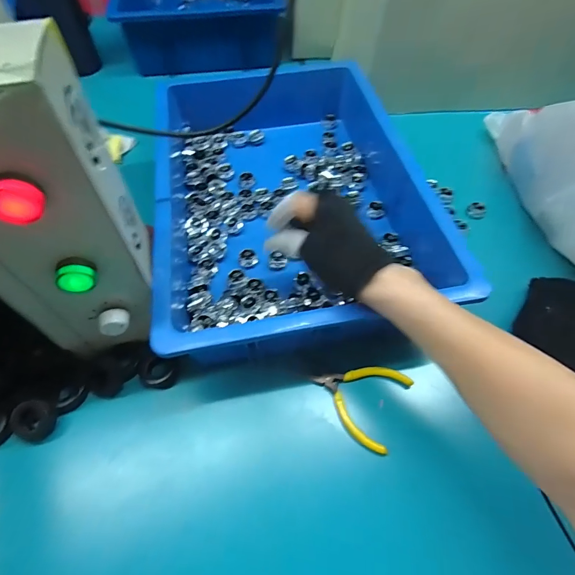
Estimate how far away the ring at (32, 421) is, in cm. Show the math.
Endpoints: (8, 420), (56, 420)
Actual size ≈ 4.5 cm
Size in pixels = 56 - 8 = 48 px
Focal length ≈ 360 px
Depth = focal length * actual size / size in pixels = 360 * 4.5 / 48 = 33.8 cm
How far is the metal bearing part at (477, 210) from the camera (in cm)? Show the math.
Endpoints: (465, 210), (486, 210)
Actual size ≈ 2.9 cm
Size in pixels = 486 - 465 = 21 px
Depth = focal length * actual size / size in pixels = 360 * 2.9 / 21 = 49.7 cm
